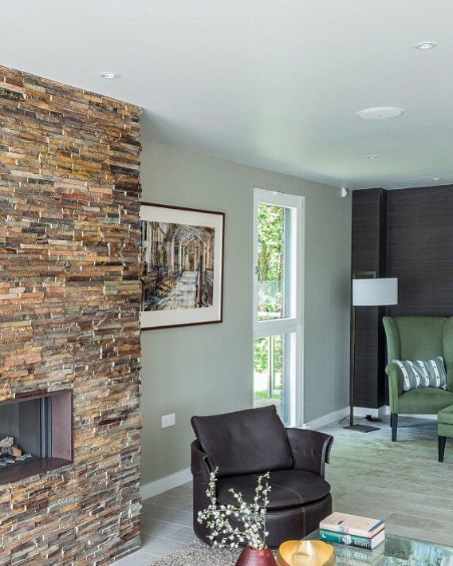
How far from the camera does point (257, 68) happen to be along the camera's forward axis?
3.31m

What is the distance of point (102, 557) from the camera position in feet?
12.2

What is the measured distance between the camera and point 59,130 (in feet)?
11.6

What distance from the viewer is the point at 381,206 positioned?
7.57 metres

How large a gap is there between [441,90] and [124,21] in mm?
1744

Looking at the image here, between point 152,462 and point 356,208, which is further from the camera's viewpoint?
point 356,208

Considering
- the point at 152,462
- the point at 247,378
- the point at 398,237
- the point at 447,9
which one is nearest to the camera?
the point at 447,9

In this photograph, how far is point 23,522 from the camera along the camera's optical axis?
3274 millimetres

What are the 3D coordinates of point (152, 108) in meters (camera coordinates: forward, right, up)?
(4.08, -0.41, 0.98)

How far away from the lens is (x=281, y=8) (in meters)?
2.59

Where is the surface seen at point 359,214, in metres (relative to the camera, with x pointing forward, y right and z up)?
(7.65, 1.44, 0.74)

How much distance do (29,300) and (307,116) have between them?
77.8 inches

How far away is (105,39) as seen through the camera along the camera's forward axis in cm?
294

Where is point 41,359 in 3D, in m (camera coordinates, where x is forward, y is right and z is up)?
(3.41, -0.88, -0.37)

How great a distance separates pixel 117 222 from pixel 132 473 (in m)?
1.39

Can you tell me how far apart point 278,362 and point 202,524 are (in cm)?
282

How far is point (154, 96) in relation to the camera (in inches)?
150

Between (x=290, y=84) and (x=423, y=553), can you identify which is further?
(x=290, y=84)

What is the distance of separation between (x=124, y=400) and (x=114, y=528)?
0.69 m

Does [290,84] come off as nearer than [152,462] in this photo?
Yes

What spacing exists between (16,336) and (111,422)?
31.7 inches

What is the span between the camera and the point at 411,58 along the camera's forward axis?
3.15 metres

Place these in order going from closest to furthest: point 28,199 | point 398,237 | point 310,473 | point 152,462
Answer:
point 28,199 < point 310,473 < point 152,462 < point 398,237
